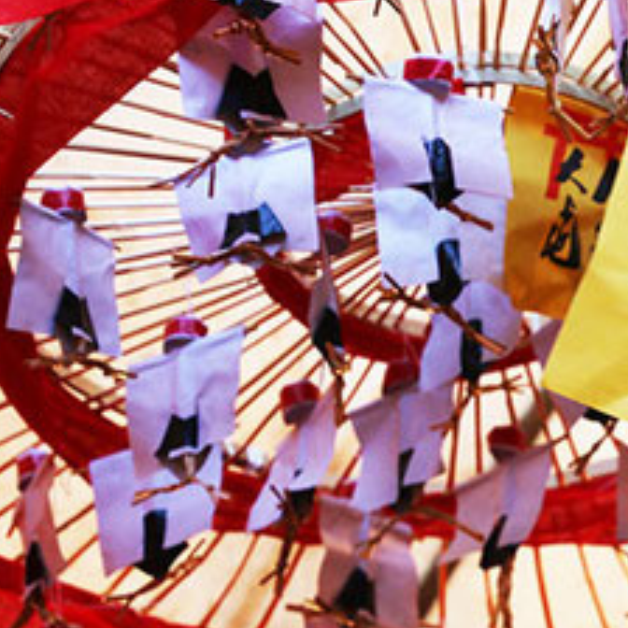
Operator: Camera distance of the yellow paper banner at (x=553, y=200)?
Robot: Roughly 210 cm.
